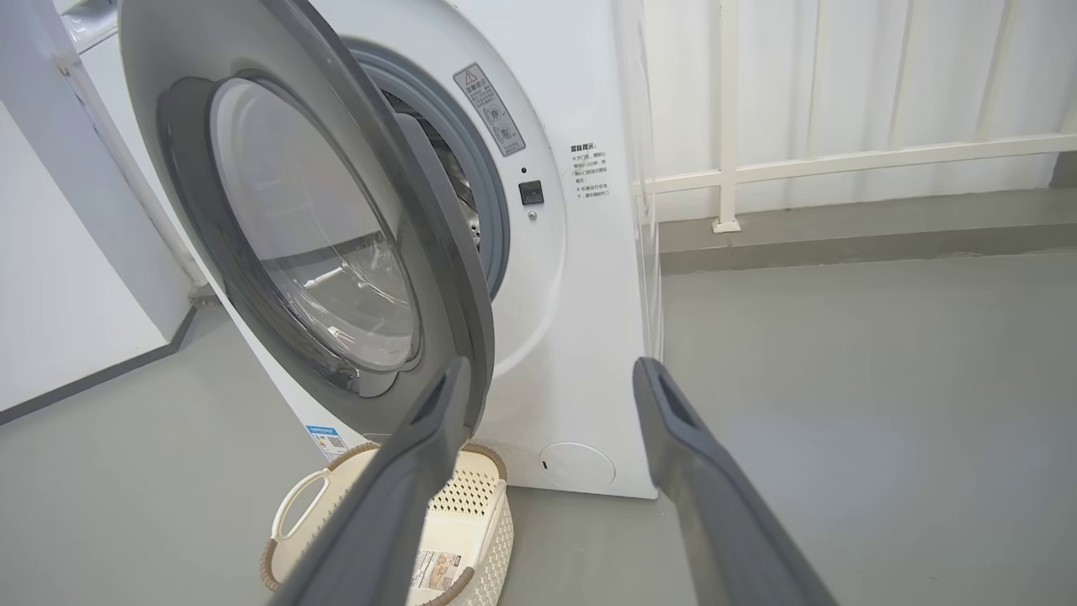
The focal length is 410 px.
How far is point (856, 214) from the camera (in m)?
1.044
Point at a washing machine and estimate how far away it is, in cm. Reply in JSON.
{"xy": [580, 336], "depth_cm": 43.7}
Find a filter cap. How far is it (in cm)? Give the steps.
Pixel: (575, 465)
Endpoints: (541, 461), (615, 472)
Span in pixels = √((615 - 541)² + (472 - 461)²) = 75 px
Physical span ≈ 10.0 cm
Depth = focal length × physical span / span in pixels = 410 × 10.0 / 75 = 54.7 cm
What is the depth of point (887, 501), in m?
0.497
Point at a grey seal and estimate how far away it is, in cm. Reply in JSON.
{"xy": [492, 194], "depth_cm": 39.9}
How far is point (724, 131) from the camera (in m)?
0.942
